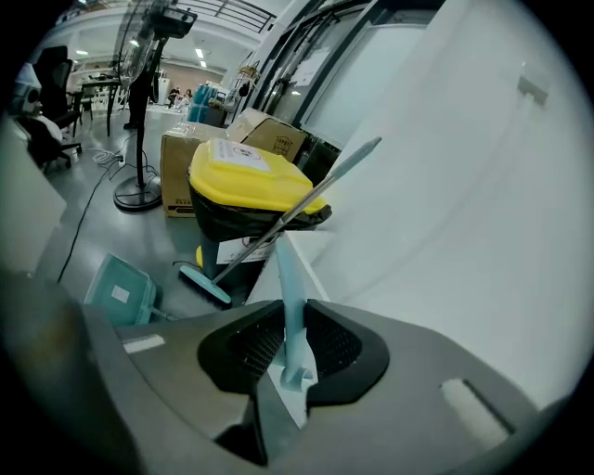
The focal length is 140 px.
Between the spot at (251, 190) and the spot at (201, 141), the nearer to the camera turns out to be the spot at (251, 190).
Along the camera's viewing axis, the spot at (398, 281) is 270mm out.
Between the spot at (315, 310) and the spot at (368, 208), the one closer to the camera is the spot at (315, 310).
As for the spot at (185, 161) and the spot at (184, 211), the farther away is the spot at (184, 211).
